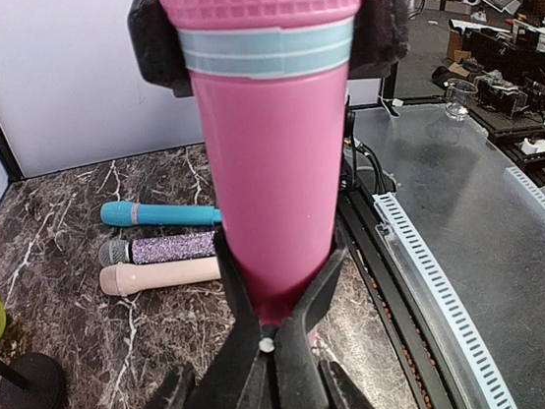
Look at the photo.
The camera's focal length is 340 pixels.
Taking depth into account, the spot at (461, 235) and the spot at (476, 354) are 21.5 cm apart.
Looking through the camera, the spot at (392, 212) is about 55.7 cm away.
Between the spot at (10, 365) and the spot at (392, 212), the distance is 64.4 cm.
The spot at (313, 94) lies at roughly 7.1 cm from the camera.
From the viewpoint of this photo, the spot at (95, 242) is 52.6 cm away.
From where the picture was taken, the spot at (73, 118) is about 69.2 cm away.
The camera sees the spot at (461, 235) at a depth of 51.2 cm.
